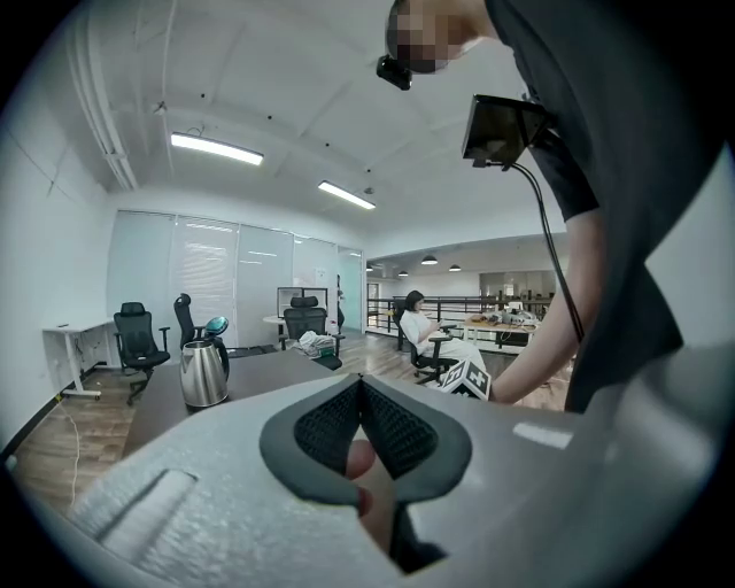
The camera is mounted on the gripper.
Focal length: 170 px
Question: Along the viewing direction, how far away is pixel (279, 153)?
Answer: 243.0 centimeters

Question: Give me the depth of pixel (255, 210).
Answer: 279.5 centimeters

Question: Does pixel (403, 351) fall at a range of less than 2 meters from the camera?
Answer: No

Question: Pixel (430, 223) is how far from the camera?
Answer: 364.6 centimeters

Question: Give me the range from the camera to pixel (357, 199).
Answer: 295.4 centimeters

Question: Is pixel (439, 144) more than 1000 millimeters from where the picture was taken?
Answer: Yes

